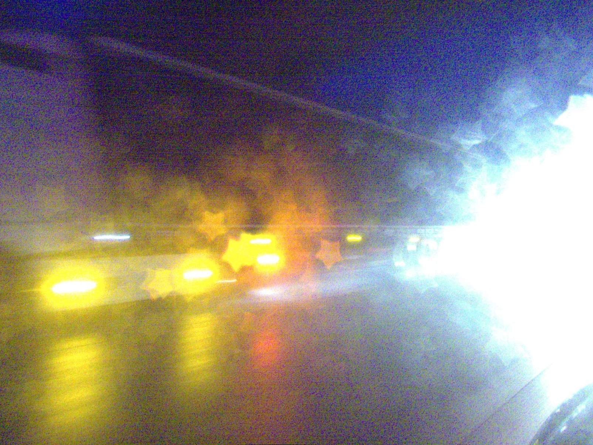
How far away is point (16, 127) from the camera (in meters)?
4.50

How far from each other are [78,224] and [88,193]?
0.45m

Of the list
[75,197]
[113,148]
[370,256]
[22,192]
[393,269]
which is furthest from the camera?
[393,269]

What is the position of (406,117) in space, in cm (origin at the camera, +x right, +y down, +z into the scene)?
(31, -29, 105)

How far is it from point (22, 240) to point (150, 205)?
5.60ft

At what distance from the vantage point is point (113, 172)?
5333 mm

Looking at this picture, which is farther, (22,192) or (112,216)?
(112,216)

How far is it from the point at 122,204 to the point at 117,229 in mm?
364

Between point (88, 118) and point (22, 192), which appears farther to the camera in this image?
point (88, 118)

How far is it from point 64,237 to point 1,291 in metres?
0.93

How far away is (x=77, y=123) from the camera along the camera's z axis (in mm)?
5019

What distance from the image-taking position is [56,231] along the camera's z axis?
4.81 m

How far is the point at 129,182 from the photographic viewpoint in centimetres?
547

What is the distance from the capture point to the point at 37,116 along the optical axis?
469 centimetres

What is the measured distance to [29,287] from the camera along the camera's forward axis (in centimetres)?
460

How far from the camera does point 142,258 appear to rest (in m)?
5.62

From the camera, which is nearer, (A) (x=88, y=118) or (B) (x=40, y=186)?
(B) (x=40, y=186)

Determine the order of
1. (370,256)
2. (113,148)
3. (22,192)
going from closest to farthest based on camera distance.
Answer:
(22,192) < (113,148) < (370,256)

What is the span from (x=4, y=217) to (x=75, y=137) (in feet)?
4.43

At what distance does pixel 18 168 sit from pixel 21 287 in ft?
4.81

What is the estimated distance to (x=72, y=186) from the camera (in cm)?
496

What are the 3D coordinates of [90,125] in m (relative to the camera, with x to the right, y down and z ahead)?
(-2.94, -1.33, 5.13)

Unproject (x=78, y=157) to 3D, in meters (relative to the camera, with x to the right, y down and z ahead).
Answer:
(-3.05, -0.88, 5.00)
